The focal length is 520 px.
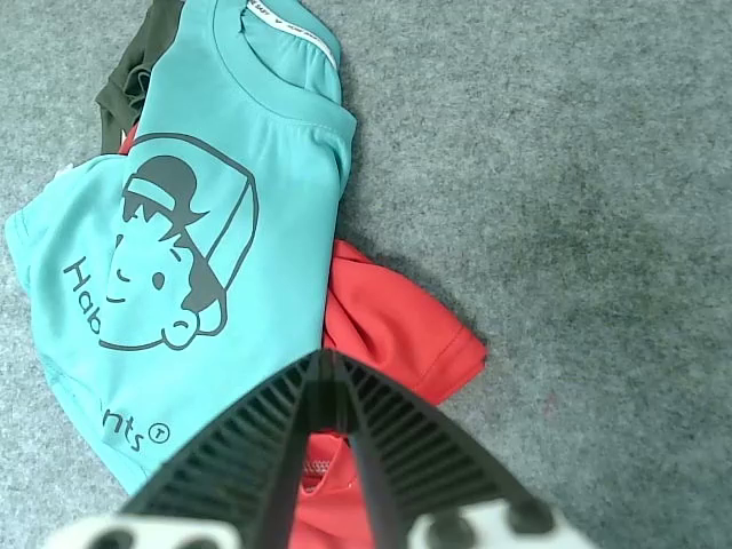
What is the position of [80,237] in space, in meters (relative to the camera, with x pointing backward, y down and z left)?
(-0.321, -0.024, 0.175)

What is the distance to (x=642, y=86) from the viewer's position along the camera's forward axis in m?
0.296

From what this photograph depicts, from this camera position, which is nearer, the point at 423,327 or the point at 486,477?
the point at 486,477

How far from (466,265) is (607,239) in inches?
3.05

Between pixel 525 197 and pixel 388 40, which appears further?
pixel 388 40

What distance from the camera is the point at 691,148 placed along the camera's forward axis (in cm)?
28.5

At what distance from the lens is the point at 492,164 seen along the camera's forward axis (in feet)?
1.000

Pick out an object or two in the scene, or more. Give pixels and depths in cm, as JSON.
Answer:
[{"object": "dark olive shirt", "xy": [132, 79], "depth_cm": 34.4}, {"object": "teal shirt", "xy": [193, 217], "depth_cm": 29.8}, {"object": "red shirt", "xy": [389, 325], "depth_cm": 26.5}]

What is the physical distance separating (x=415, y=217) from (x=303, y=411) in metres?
0.210

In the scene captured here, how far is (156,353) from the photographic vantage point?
287 mm

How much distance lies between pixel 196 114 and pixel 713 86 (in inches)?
11.80

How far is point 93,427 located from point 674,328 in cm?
32.6

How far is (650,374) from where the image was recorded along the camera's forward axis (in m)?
0.268

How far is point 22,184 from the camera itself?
1.213 feet

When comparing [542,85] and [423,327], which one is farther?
[542,85]

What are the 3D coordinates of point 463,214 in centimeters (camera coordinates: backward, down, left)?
(-30.2, -3.6, -5.9)

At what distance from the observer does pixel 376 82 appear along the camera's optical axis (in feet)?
1.080

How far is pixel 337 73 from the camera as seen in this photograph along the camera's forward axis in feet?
1.029
